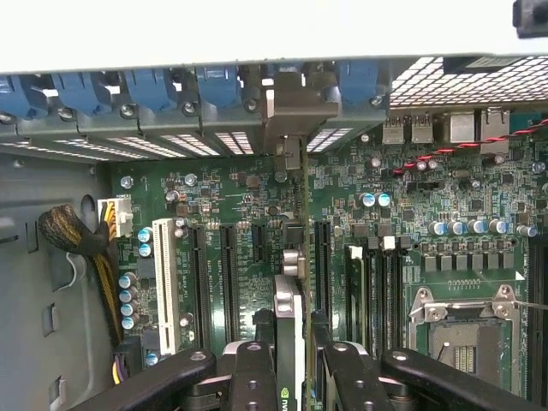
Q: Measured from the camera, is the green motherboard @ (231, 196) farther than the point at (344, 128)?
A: yes
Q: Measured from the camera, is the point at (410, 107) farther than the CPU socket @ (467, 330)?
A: no
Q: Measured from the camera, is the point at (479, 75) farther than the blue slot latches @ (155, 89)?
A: yes
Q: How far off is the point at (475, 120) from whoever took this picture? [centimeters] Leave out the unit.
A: 19.3
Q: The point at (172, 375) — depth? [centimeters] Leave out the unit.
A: 9.1
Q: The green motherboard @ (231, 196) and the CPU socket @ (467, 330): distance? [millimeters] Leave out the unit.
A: 183
